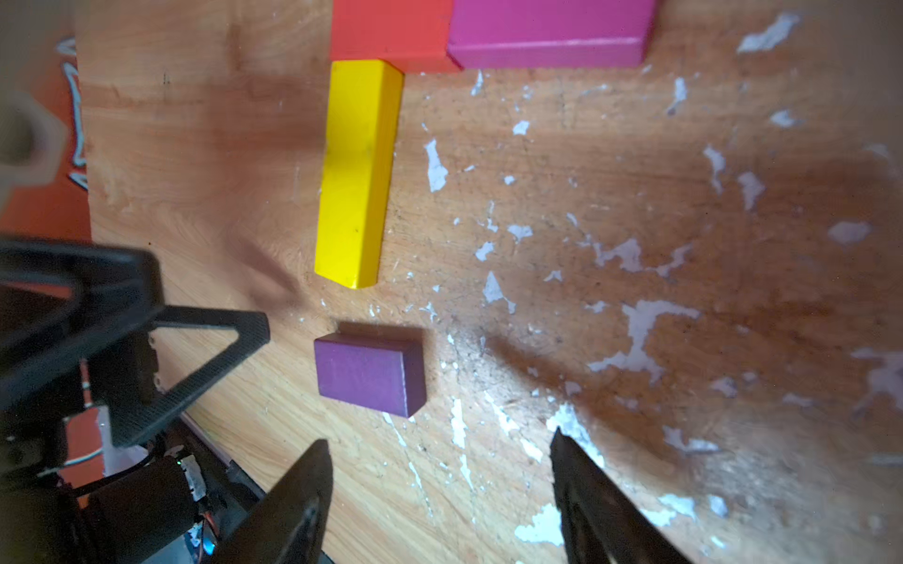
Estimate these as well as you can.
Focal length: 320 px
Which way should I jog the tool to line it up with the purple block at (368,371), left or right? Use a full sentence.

For alignment with the purple block at (368,371), the direction of travel is left.

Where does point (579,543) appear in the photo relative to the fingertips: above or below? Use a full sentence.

In the photo, point (579,543) is below the fingertips.

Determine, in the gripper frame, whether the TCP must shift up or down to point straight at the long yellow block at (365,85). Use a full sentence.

To aim directly at the long yellow block at (365,85), the end effector must shift, in its own frame, up.

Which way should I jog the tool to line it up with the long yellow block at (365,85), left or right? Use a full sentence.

For alignment with the long yellow block at (365,85), the direction of travel is left.

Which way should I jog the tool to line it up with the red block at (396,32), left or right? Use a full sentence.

For alignment with the red block at (396,32), the direction of travel is left.

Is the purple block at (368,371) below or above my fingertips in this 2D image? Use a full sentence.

The purple block at (368,371) appears above the fingertips in the 2D image.

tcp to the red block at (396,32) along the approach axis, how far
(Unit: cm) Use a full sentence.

Along where the gripper points, the separation between its tips and the red block at (396,32) is 8.3 cm.

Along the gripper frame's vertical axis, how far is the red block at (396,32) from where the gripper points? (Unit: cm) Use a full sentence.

The TCP, moving up or down in the end effector's frame to center on the red block at (396,32), needs to go 11.1 cm up.

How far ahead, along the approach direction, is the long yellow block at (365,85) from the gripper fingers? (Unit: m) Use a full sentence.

Counting only the direction the gripper points, the long yellow block at (365,85) is ahead of the jaw tips by 0.090 m.

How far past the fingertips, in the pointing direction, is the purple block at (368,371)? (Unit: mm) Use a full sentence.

To be level with the purple block at (368,371), the gripper must still advance 51 mm.

